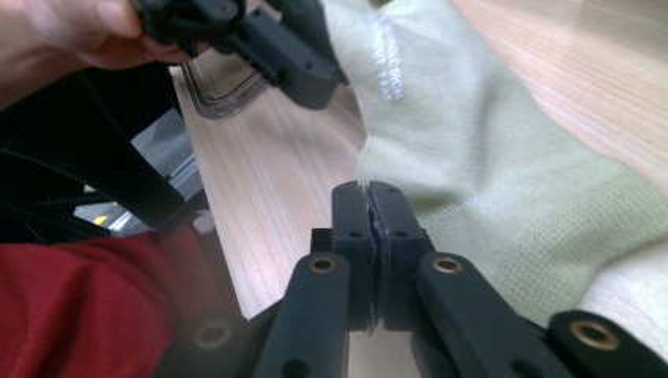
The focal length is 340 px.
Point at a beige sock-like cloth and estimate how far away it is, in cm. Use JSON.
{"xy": [530, 205], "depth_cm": 8.6}
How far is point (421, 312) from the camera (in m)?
0.069
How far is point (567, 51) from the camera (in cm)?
12.9
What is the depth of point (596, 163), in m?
0.102
